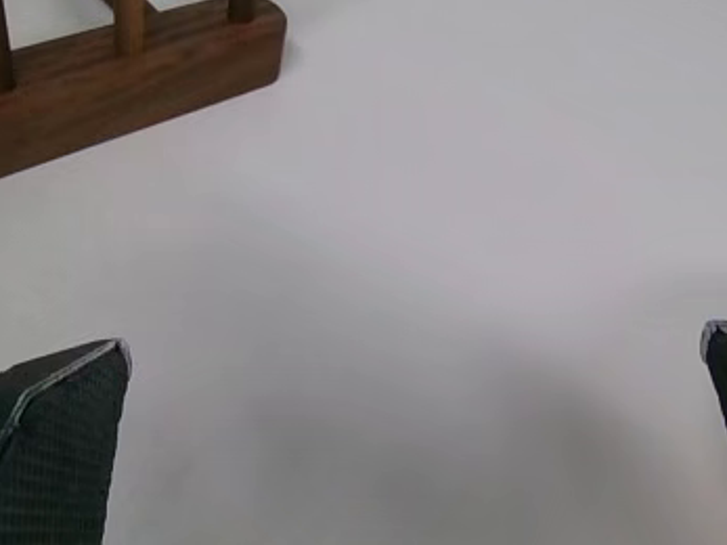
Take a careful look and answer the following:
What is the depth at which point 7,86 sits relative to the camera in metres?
0.210

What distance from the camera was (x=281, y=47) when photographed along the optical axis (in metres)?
0.260

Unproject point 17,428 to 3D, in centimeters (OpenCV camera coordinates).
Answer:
(-3.0, 1.3, 7.0)

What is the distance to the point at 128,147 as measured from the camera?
0.777ft

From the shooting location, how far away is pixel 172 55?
23.3 cm

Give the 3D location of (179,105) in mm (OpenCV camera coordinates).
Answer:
(-54, -49, 246)

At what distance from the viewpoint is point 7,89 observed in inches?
8.29

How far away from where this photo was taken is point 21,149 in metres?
0.219

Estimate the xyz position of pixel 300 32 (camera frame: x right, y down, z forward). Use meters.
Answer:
(-0.022, -0.082, 0.288)

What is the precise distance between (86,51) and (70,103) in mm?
18

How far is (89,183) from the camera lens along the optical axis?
22.5cm

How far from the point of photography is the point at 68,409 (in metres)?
0.081

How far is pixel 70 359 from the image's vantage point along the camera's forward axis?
0.086 metres
